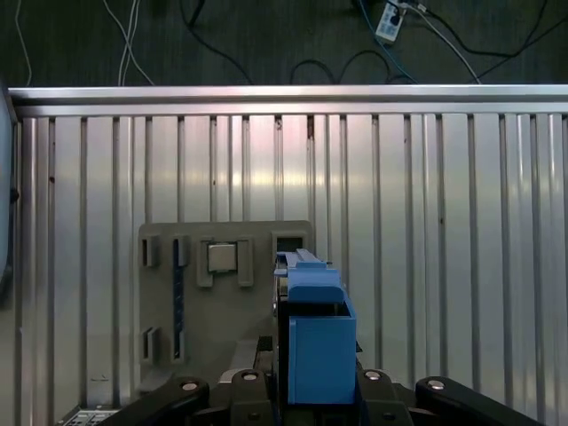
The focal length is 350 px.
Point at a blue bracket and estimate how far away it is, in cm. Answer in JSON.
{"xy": [315, 341], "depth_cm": 11.3}
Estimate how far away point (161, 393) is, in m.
0.10
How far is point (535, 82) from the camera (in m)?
1.30
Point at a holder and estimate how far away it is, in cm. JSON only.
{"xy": [223, 303], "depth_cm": 41.8}
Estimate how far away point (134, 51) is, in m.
1.28
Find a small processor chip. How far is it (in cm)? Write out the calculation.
Location: (220, 257)
Edge pixels: (222, 243), (222, 272)
Size in the image = 272 - 243 = 29 px
Physical size ≈ 3.3 cm
Distance from the camera = focal length · physical size / size in the image = 350 · 3.3 / 29 = 39.8 cm
